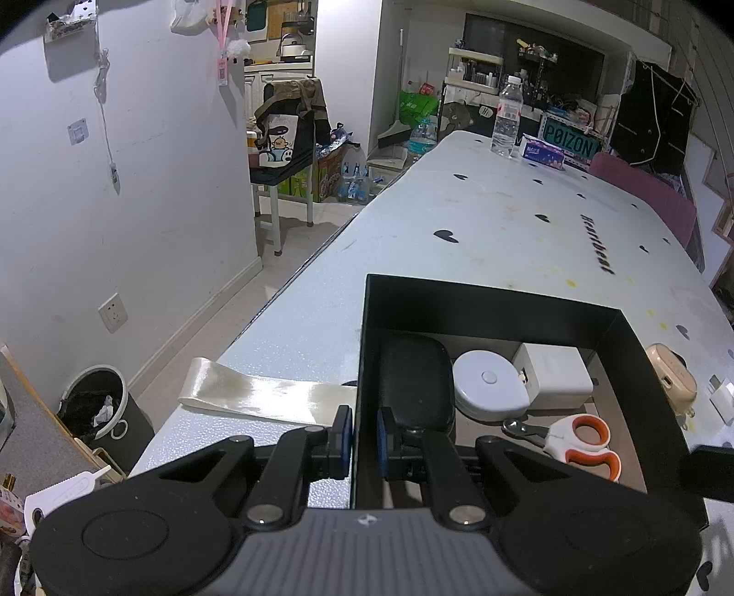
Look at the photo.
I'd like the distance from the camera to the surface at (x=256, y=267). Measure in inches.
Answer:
57.4
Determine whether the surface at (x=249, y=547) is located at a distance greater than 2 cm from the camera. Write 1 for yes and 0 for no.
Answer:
1
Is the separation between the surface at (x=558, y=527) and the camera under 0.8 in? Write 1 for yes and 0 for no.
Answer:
0
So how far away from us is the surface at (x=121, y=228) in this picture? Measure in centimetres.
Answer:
74.4
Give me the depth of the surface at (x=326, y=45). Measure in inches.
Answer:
60.2
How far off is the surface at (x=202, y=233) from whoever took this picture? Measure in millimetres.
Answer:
1072
